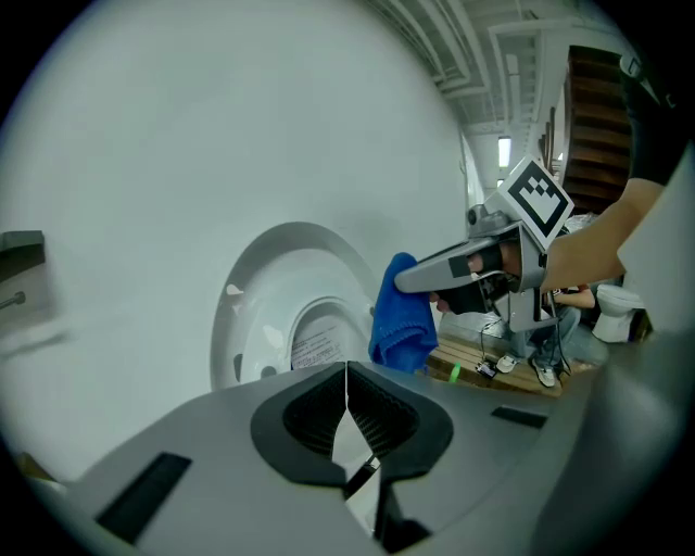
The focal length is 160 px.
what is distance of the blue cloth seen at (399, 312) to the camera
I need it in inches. 6.8 in.
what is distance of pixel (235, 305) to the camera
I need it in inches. 7.6 in.
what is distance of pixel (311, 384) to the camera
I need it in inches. 2.9 in.
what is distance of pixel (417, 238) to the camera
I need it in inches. 28.7 in.
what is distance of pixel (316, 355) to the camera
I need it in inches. 11.4 in.
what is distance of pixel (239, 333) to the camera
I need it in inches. 7.7 in.
